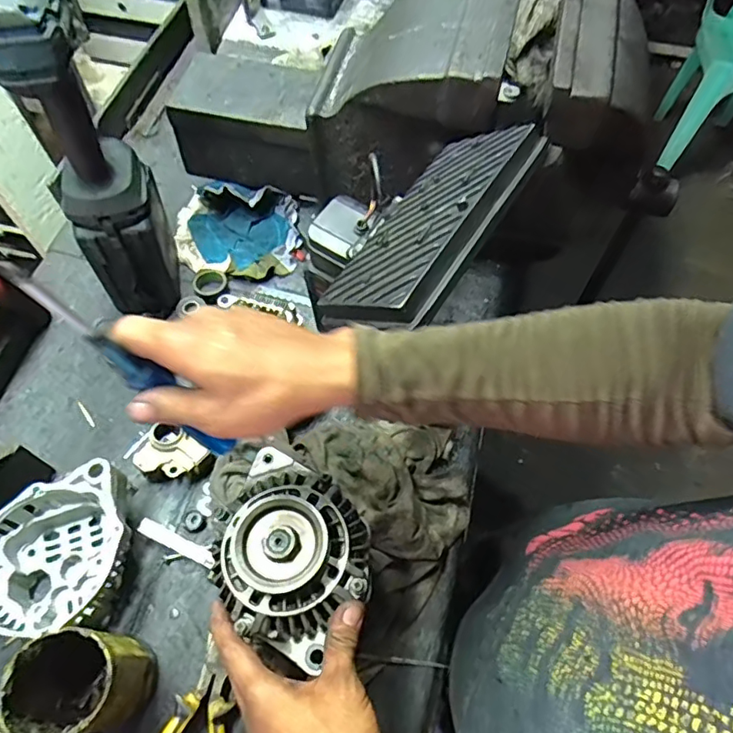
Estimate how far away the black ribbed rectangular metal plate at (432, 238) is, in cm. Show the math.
Edge pixels: (517, 125), (363, 323)
Real span ~ 19.8 cm
Span in the image = sqrt((517 - 363)**2 + (323 - 125)**2) = 251 px
Focal length ~ 540 px
Depth = focal length * real span / span in the image = 540 * 19.8 / 251 = 42.6 cm
